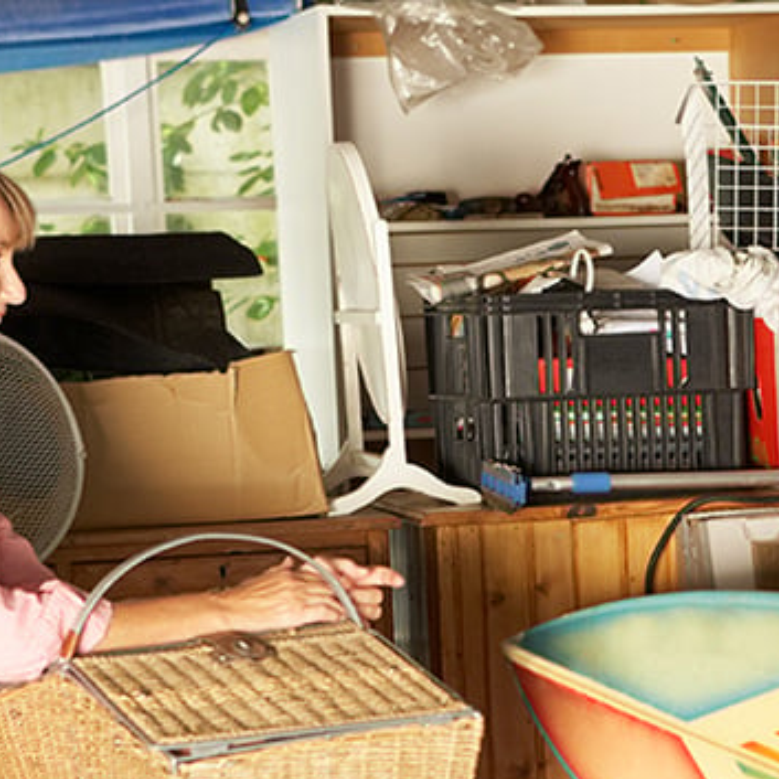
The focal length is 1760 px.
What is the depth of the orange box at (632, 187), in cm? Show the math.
Edge pixels: (585, 188), (683, 185)
Physical size ≈ 23.4 cm
Size in pixels = √((683 - 585)² + (188 - 185)²) = 98 px
Depth = focal length × physical size / size in pixels = 1760 × 23.4 / 98 = 420.2 cm
